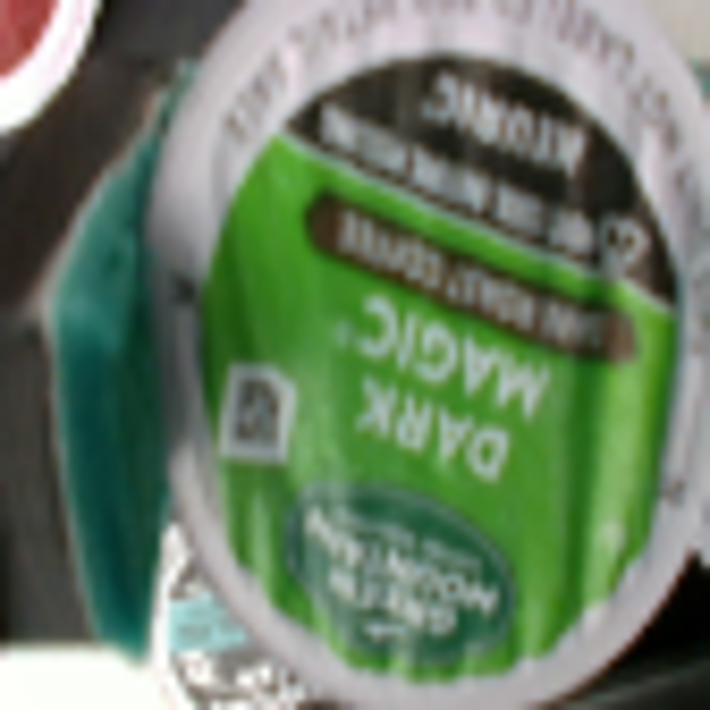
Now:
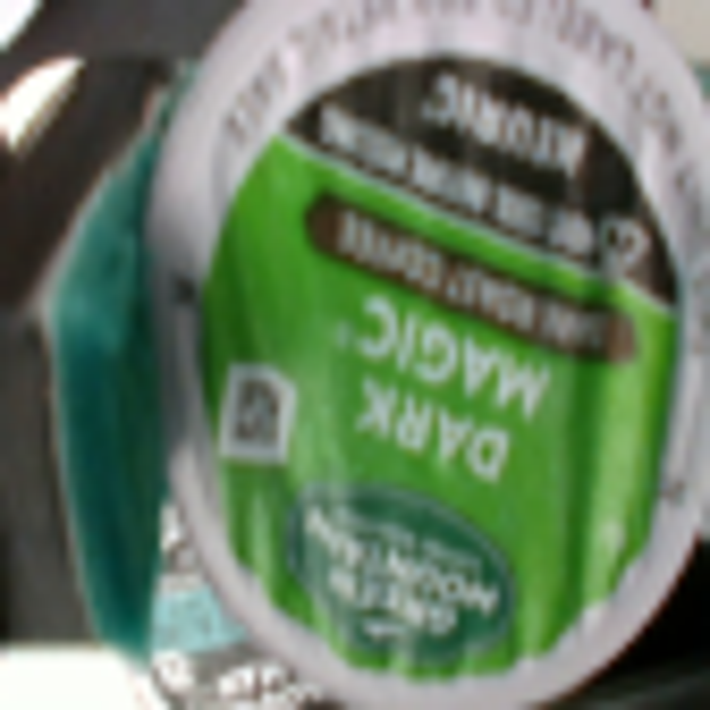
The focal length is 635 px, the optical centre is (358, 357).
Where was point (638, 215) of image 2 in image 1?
moved
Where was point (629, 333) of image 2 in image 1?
moved
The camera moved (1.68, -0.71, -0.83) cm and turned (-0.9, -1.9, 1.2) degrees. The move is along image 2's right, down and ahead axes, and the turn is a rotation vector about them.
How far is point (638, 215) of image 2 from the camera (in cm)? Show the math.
In image 1: it moved, so can't triangulate
Estimated depth ≈ 9.9 cm
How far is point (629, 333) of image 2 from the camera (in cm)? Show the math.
In image 1: it moved, so can't triangulate
Estimated depth ≈ 10.3 cm
